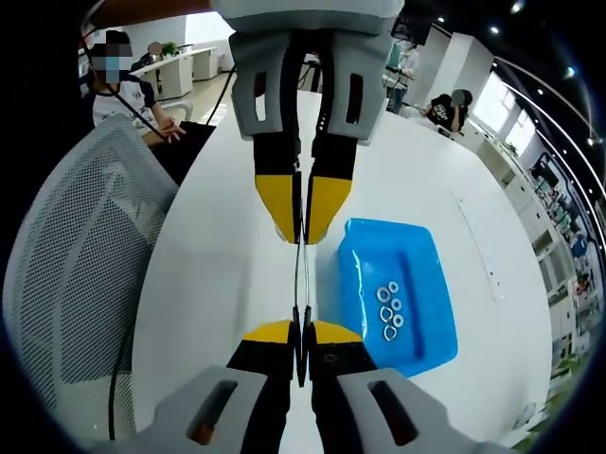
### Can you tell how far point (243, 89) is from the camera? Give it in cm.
Approximately 8 cm.

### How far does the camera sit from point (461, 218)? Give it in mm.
Approximately 355 mm.

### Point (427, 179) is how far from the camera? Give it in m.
Approximately 0.41 m.

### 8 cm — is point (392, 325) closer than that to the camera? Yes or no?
No.

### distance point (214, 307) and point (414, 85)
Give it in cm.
Approximately 479 cm.

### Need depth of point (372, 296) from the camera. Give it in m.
Approximately 0.22 m.

